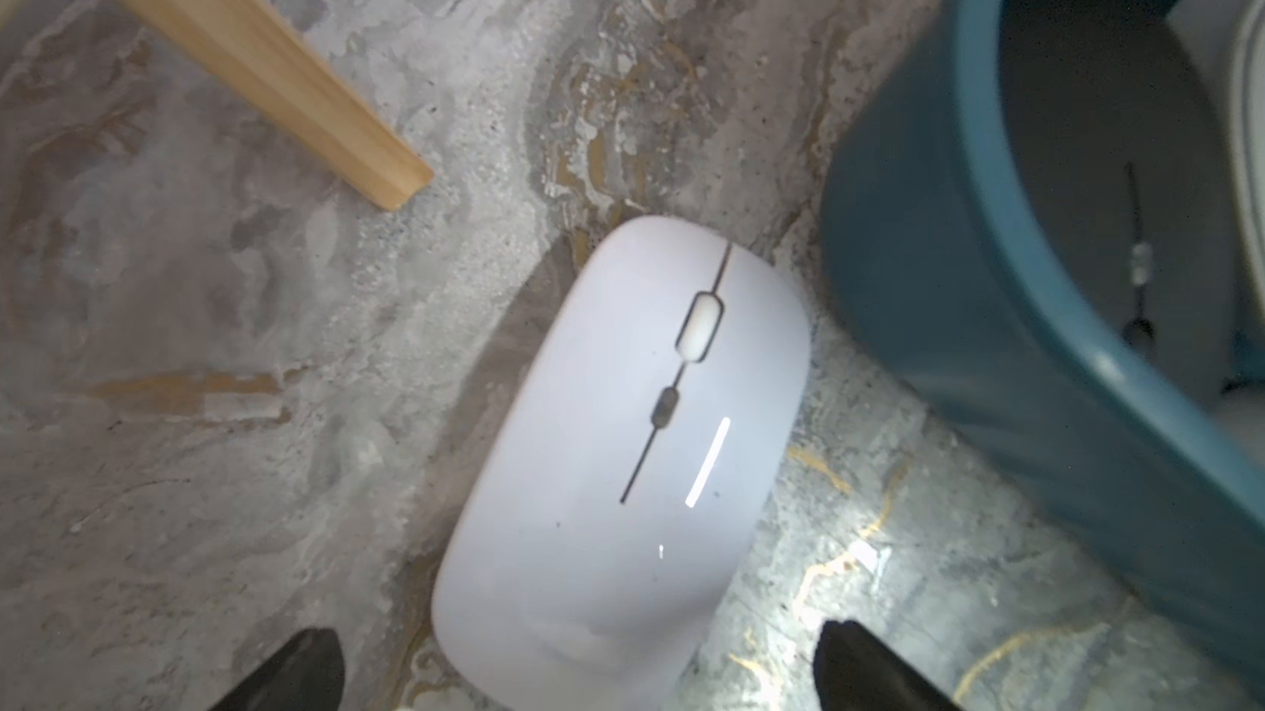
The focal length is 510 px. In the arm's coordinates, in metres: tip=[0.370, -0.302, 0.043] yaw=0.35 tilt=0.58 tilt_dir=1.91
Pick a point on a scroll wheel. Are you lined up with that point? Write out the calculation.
Scroll wheel: at (693, 340)
Where the gripper would land: (579, 630)
Gap right in the picture ≈ 0.024 m
Gap up in the picture ≈ 0.053 m
Picture right, in the arm's axes = (cos(yaw), sin(yaw)) = (cos(0.35), sin(0.35)) = (0.939, 0.343)
Picture up, in the arm's axes = (-sin(yaw), cos(yaw)) = (-0.343, 0.939)
Move = gap right · picture right + gap up · picture up = 0.024 · (0.939, 0.343) + 0.053 · (-0.343, 0.939) = (0.004, 0.058) m
Goal = tip + move = (0.370, -0.302) + (0.004, 0.058) = (0.374, -0.244) m
Distance to move = √(0.004² + 0.058²) = 0.058 m
Lined up (within 0.02 m)? 0.058 ≥ 0.02, so no
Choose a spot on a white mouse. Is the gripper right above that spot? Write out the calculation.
White mouse: at (599, 546)
Where the gripper would land: (579, 630)
Gap right in the picture ≈ 0.004 m
Gap up in the picture ≈ 0.014 m
Picture right, in the arm's axes = (cos(yaw), sin(yaw)) = (cos(0.35), sin(0.35)) = (0.939, 0.343)
Picture up, in the arm's axes = (-sin(yaw), cos(yaw)) = (-0.343, 0.939)
Move = gap right · picture right + gap up · picture up = 0.004 · (0.939, 0.343) + 0.014 · (-0.343, 0.939) = (-0.001, 0.015) m
Goal = tip + move = (0.370, -0.302) + (-0.001, 0.015) = (0.369, -0.287) m
Distance to move = √((-0.001)² + 0.015²) = 0.015 m
Lined up (within 0.02 m)? 0.015 < 0.02, so yes
